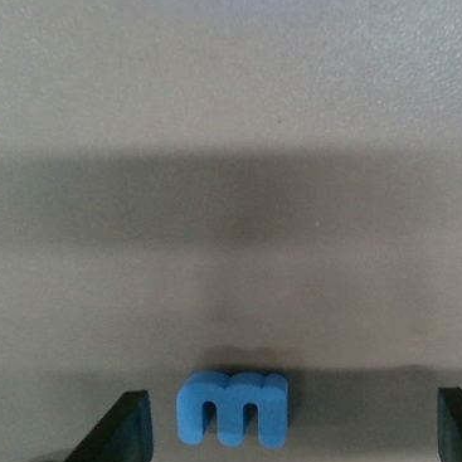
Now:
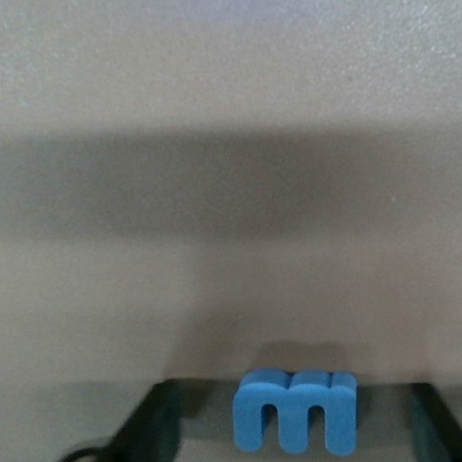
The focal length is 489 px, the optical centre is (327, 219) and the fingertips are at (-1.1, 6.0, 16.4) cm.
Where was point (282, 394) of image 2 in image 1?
[220, 393]
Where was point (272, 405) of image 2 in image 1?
[212, 403]
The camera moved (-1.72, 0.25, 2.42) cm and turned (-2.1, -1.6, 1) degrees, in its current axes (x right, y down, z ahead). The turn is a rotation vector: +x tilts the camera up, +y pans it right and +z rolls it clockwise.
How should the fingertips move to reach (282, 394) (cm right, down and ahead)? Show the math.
Same point in image 1: (220, 393)
Lens distortion: small
With the camera's turn undone = (220, 393) rotated by (2.1, 1.6, -1) degrees = (238, 374)
Parallax in x = 238 − 282 = -44 px
Pixels from centre = 238 − 327 = -89 px
Depth = (focal length × move right − pixels from centre × move ahead) / parallax = (489 × (-1.72) − (-89) × 2.42) / (-44) = (-841.08 − (-215.38)) / (-44) = -625.7 / (-44) = 14.2 cm
Right of the camera = (x − centre x) × depth / focal length = (282 − 327) × 14.2 / 489 = -1.3 cm
Down from the camera = (y − centre y) × depth / focal length = (394 − 219) × 14.2 / 489 = 5.1 cm
From the fingertips = (right, down, depth) − fingertips = (-1.3, 5.1, 14.2) − (-1.1, 6.0, 16.4) = (-0.2, -0.9, -2.2) cm
If I closed now, would that point be between the fingertips? maybe
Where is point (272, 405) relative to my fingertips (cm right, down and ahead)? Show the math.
Same point in image 1: (212, 403)
Lens distortion: small
With the camera's turn undone = (212, 403) rotated by (2.1, 1.6, -1) degrees = (231, 384)
Parallax in x = 231 − 272 = -41 px
Pixels from centre = 231 − 327 = -96 px
Depth = (focal length × move right − pixels from centre × move ahead) / parallax = (489 × (-1.72) − (-96) × 2.42) / (-41) = (-841.08 − (-232.32)) / (-41) = -608.76 / (-41) = 14.8 cm
Right of the camera = (x − centre x) × depth / focal length = (272 − 327) × 14.8 / 489 = -1.7 cm
Down from the camera = (y − centre y) × depth / focal length = (405 − 219) × 14.8 / 489 = 5.6 cm
From the fingertips = (right, down, depth) − fingertips = (-1.7, 5.6, 14.8) − (-1.1, 6.0, 16.4) = (-0.6, -0.4, -1.6) cm
If I closed now, would that point be between the fingertips? yes
